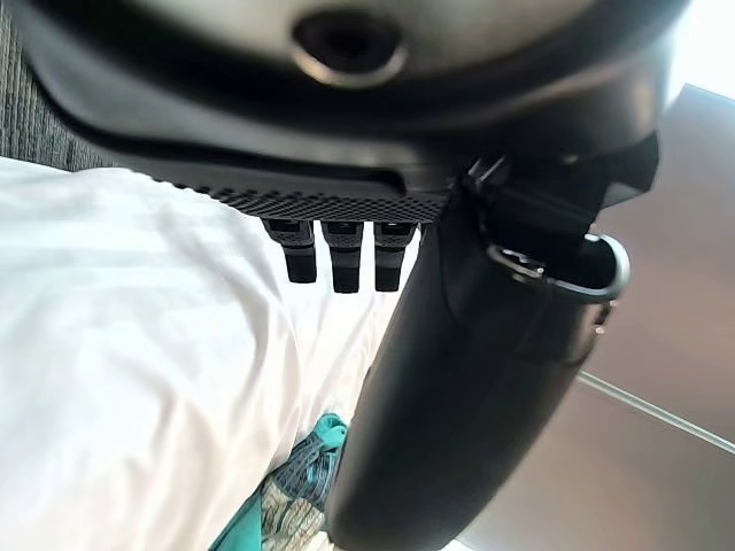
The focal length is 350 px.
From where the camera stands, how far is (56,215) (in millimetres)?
236

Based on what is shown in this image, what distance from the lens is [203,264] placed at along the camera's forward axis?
0.285 metres

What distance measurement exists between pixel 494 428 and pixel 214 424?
228mm

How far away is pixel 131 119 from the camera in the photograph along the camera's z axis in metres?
0.048

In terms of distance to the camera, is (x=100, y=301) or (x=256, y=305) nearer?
(x=100, y=301)

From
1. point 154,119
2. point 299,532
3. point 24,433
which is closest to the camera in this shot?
point 154,119

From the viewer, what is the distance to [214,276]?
0.928 feet

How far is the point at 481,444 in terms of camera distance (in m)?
0.062

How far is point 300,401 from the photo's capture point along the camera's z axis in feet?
1.199

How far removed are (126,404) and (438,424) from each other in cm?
19.6

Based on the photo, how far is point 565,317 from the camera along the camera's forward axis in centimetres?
5.2

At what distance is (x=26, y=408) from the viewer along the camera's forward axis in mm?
154

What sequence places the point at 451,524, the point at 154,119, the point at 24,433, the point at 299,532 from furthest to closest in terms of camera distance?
the point at 299,532 → the point at 24,433 → the point at 451,524 → the point at 154,119

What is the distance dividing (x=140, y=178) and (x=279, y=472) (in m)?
0.320

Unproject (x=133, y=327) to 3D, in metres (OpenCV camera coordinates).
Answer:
(-0.149, 0.023, 0.209)

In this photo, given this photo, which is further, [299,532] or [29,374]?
[299,532]

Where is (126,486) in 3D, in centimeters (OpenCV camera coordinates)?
(-13.6, 10.5, 18.5)

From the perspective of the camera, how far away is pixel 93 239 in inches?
9.35

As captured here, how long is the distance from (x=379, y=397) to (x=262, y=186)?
0.046 meters

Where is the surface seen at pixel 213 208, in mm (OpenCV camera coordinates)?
(-168, -79, 343)

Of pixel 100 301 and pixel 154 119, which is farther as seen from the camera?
pixel 100 301

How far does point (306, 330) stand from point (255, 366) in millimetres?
72

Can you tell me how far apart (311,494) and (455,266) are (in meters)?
0.397
